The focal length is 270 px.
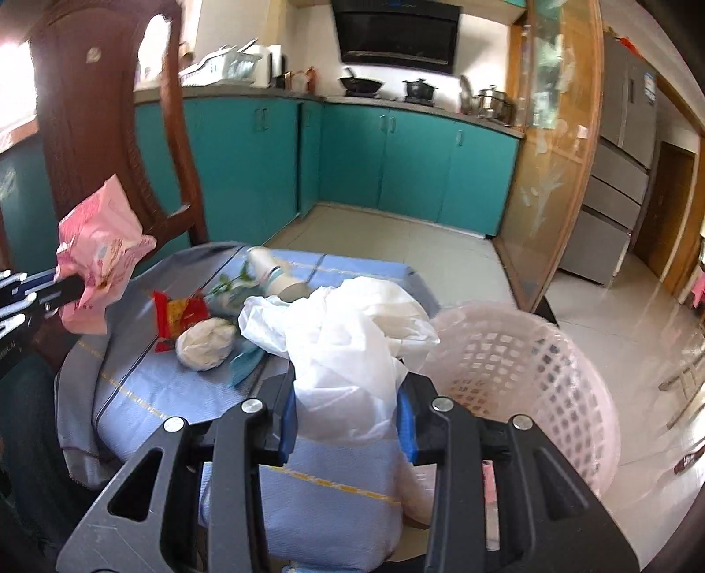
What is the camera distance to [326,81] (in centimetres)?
172.5

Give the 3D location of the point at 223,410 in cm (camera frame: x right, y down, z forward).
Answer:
(-12.2, 12.1, 22.2)

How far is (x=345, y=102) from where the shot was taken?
4.624ft

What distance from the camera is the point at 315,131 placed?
56.73 inches

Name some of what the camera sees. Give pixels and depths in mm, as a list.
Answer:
- red wrapper [176, 311]: 255 mm
- paper cup [276, 276]: 310 mm
- white wad [205, 344]: 247 mm

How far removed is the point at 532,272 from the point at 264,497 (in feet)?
4.212

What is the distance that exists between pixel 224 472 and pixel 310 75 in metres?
2.373

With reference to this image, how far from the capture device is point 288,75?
1.199 metres

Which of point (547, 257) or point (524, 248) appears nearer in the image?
point (547, 257)

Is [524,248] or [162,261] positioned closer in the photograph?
[162,261]

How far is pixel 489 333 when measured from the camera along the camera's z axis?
0.306 metres

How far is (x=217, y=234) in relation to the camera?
91.0cm

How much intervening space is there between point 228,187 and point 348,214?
0.968m

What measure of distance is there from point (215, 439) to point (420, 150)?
172.8cm

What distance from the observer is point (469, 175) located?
1473 mm

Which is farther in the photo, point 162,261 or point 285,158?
point 285,158

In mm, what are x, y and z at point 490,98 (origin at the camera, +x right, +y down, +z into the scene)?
(999, -1322, 1385)

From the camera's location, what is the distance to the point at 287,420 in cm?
7.4
